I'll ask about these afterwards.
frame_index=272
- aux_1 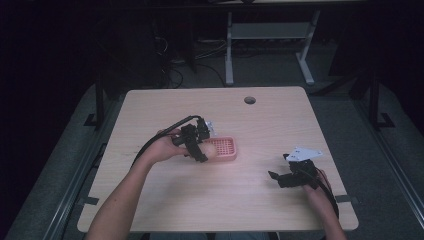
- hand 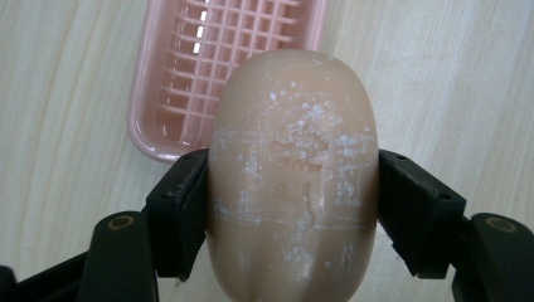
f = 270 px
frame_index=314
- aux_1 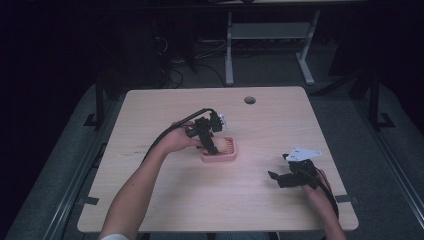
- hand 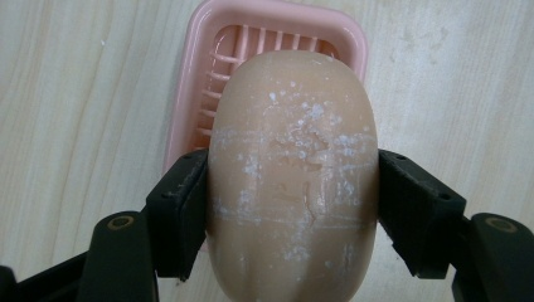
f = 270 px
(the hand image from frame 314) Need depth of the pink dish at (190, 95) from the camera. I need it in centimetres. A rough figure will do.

Around 13 cm

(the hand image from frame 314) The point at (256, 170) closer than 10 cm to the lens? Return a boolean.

True

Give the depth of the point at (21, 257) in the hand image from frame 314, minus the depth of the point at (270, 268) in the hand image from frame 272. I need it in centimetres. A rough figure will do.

9 cm

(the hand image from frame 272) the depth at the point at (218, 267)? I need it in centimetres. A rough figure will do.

Around 8 cm

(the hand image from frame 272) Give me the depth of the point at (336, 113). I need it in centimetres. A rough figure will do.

Around 8 cm

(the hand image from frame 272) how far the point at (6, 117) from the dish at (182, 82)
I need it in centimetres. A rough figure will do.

Around 12 cm

